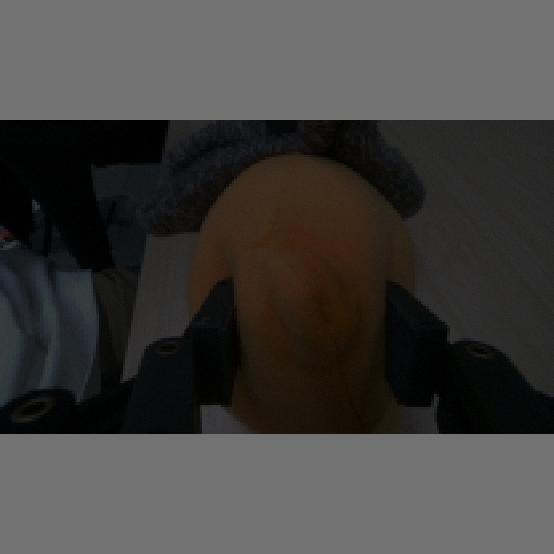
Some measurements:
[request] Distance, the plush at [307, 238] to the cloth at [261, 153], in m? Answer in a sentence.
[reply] Measured in 3D, the distance from the plush at [307, 238] to the cloth at [261, 153] is 0.054 metres.
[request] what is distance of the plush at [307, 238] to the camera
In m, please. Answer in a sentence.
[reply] From the lens, the plush at [307, 238] is about 0.081 metres away.
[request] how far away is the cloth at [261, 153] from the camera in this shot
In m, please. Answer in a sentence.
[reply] The estimated depth of the cloth at [261, 153] from the camera is 0.116 metres.
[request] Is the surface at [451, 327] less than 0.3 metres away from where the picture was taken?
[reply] yep
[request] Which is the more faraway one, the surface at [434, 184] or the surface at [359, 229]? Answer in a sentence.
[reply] As for the surface at [434, 184] and the surface at [359, 229], the farther away is the surface at [434, 184].
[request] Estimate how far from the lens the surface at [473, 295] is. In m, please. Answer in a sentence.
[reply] The surface at [473, 295] lies at roughly 0.205 metres from the camera.
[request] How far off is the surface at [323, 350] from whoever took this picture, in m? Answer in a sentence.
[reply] In this image, the depth of the surface at [323, 350] is roughly 0.074 metres.
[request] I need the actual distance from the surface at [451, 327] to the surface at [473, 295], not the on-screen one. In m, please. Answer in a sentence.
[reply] A straight line from the surface at [451, 327] to the surface at [473, 295] would be 0.035 metres long.
